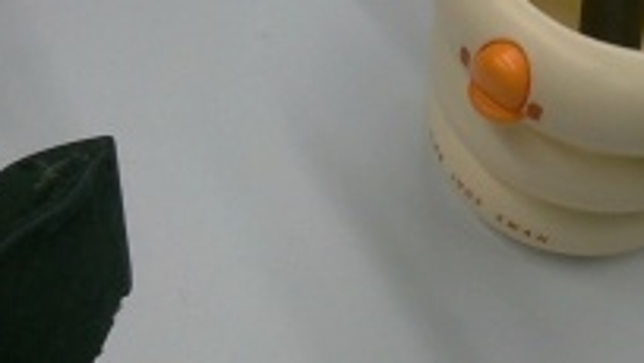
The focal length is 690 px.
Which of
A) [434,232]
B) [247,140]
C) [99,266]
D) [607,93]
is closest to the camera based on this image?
[99,266]

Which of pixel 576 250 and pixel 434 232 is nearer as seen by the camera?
pixel 576 250

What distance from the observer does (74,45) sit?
0.962 ft

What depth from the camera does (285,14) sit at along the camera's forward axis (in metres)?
0.290

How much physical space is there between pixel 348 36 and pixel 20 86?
0.133 meters

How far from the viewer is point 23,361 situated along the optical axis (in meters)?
0.070

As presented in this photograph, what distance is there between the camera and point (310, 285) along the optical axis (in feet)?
0.766

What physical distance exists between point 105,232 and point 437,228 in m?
0.167

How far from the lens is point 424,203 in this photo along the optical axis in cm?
24.2

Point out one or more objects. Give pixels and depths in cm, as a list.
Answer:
- orange beak (500,80): 15.8 cm

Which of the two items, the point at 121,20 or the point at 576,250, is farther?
the point at 121,20

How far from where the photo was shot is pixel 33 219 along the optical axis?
0.071 m

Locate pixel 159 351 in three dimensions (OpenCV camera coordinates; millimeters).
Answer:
(-50, 53, 229)

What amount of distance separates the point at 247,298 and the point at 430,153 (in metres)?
0.082

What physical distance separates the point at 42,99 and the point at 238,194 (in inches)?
3.66

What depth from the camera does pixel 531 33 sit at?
0.151 m

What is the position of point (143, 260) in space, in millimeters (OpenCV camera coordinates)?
(-59, 26, 244)

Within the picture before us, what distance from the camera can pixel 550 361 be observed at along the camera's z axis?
213mm
